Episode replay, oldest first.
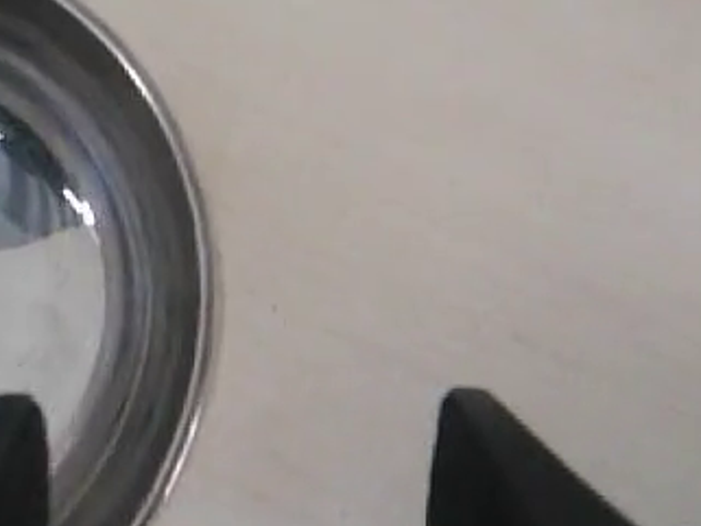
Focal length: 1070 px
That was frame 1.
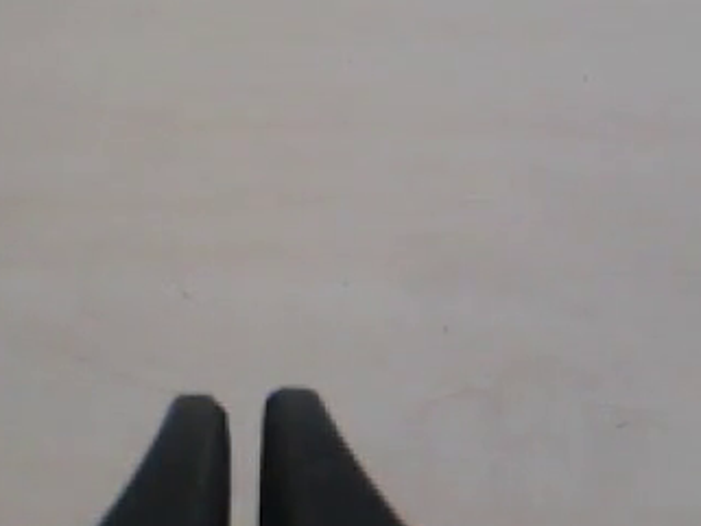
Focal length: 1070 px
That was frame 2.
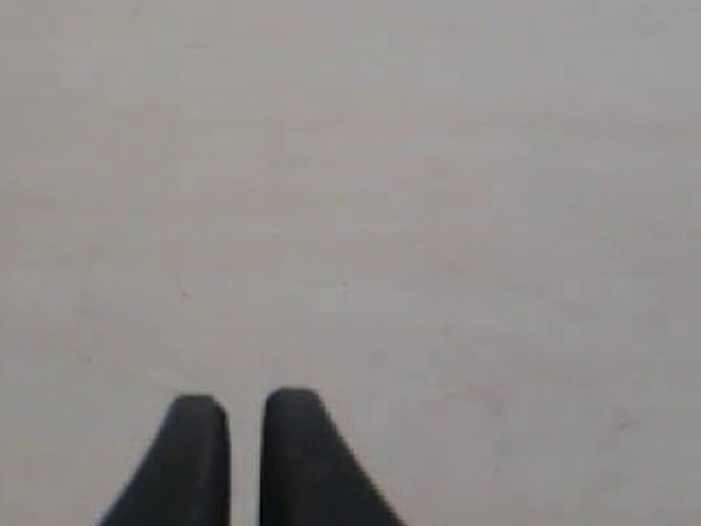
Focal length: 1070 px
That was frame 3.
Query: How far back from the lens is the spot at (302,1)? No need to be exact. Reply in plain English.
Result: Seen from the camera, the spot at (302,1) lies at a depth of 22 in.
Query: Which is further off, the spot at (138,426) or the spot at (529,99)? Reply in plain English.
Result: Of the spot at (138,426) and the spot at (529,99), the more remote from the camera is the spot at (529,99).
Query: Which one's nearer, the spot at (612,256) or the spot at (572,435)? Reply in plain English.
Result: Between the spot at (612,256) and the spot at (572,435), the lens is nearest to the spot at (572,435).
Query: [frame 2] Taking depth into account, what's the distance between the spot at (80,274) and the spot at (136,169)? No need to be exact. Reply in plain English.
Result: The real-world distance between the spot at (80,274) and the spot at (136,169) is approximately 3 in.
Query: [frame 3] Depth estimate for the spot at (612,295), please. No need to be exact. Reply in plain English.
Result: By my estimate, the spot at (612,295) is 15 in from the camera.
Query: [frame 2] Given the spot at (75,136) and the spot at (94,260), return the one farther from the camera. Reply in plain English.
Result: For the spot at (75,136) versus the spot at (94,260), the deeper object is the spot at (75,136).
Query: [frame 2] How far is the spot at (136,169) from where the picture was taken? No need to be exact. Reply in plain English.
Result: Measured from the camera, the spot at (136,169) is 18 in away.
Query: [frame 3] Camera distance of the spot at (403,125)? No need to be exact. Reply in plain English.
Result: The spot at (403,125) lies at roughly 18 in from the camera.
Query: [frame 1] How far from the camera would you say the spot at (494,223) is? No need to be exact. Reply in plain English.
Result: The spot at (494,223) has a depth from the camera of 9 in.
